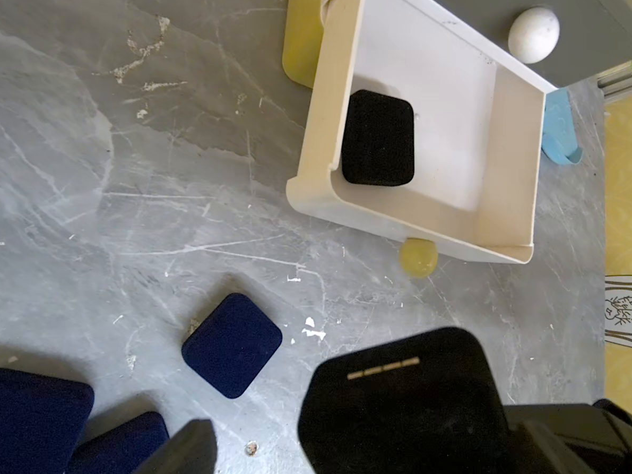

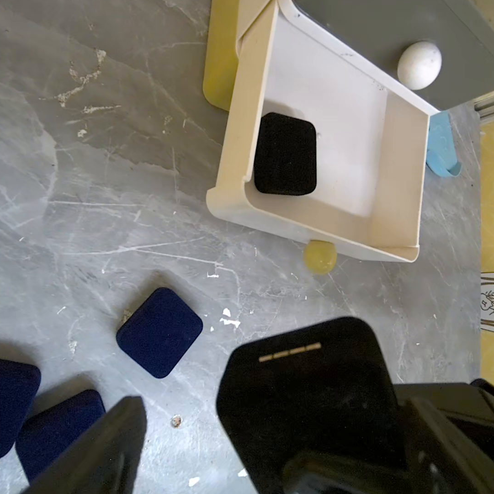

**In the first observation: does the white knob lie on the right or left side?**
Right

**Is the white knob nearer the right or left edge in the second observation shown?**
Right

